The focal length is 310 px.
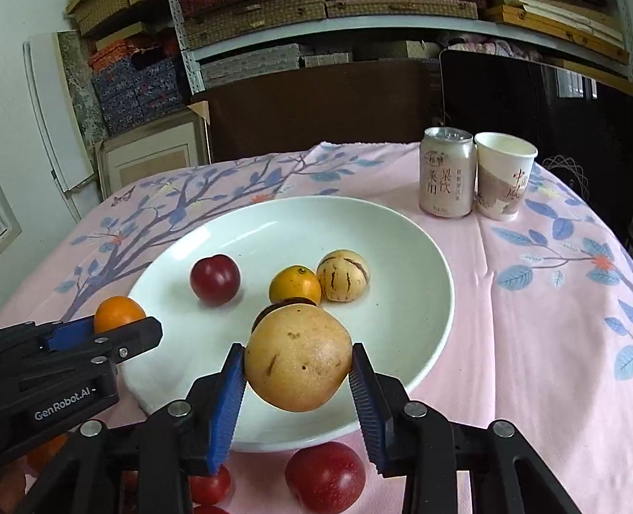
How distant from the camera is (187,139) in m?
1.061

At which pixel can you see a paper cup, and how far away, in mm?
(502,175), 262 mm

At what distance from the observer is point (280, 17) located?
2.659 ft

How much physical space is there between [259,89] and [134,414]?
109.5cm

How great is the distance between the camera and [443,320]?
169 millimetres

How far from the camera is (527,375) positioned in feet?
0.508

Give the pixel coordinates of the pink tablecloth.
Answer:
(569, 334)

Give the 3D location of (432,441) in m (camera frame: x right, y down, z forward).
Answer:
(0.029, 0.044, 0.060)

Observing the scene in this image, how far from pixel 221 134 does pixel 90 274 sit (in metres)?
0.904

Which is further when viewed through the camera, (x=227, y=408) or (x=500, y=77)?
(x=500, y=77)

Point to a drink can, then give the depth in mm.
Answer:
(447, 173), 283 mm

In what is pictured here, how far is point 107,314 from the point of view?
0.461ft

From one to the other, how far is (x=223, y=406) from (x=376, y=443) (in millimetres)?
44

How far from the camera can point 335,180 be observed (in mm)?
412

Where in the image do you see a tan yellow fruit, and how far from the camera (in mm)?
(297, 358), 100 mm

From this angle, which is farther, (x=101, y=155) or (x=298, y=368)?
(x=101, y=155)

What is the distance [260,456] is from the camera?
0.146 m

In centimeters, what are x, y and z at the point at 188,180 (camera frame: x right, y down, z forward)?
(-22.8, -14.0, 50.6)

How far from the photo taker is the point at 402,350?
0.586ft

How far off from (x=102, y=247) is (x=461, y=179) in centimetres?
48.9

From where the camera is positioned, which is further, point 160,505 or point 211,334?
point 211,334
